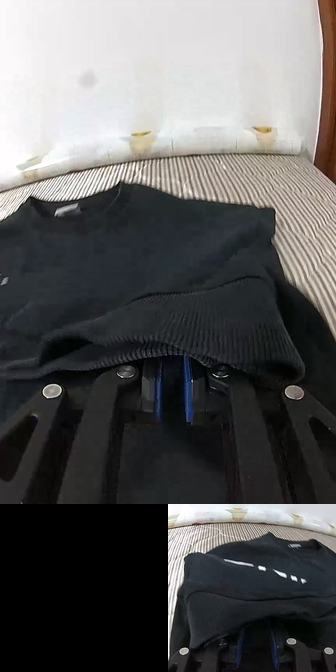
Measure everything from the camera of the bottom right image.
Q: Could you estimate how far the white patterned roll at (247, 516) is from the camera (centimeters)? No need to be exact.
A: 38
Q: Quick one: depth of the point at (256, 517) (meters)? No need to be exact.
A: 0.39
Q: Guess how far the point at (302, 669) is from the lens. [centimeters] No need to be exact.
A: 5
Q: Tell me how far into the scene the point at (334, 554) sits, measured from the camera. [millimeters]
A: 323
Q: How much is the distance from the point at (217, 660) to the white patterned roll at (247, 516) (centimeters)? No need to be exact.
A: 43
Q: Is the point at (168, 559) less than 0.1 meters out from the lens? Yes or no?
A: No.
